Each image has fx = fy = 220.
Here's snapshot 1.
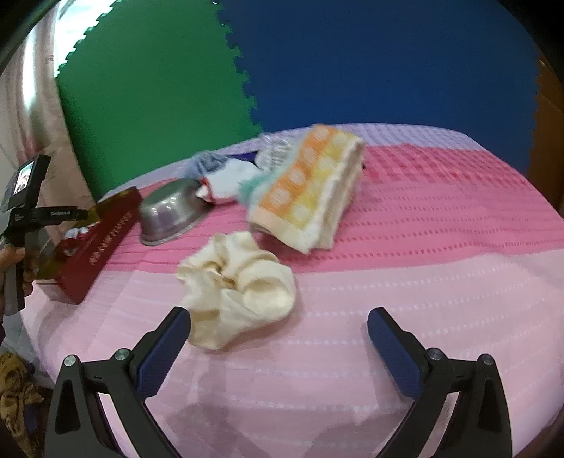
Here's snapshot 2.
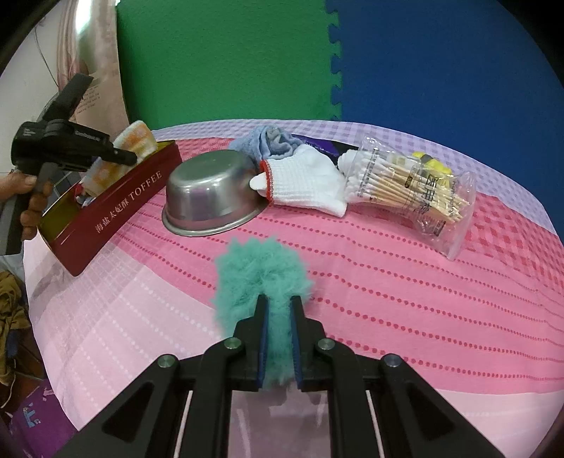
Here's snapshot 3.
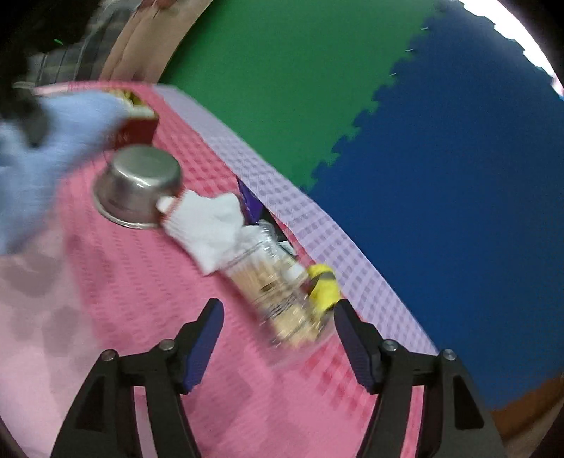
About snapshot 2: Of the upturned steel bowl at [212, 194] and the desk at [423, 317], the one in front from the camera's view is the desk.
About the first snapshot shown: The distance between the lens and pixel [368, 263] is 154 mm.
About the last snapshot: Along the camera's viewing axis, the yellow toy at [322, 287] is 231 mm out.
